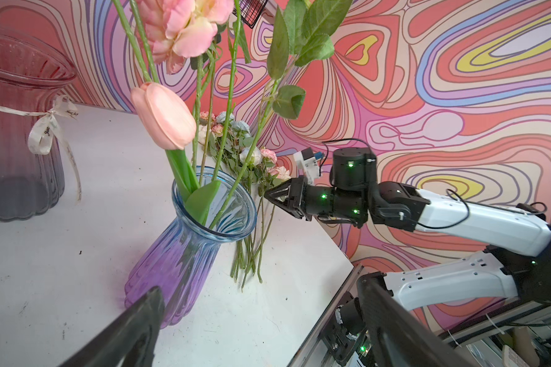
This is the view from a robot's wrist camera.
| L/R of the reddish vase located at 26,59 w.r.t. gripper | left |
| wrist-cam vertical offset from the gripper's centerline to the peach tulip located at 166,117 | 6.0cm up |
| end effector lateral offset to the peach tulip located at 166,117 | 6.5cm left |
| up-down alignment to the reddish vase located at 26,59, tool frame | 9.7cm up |
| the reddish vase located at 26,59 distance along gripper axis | 22.3cm |
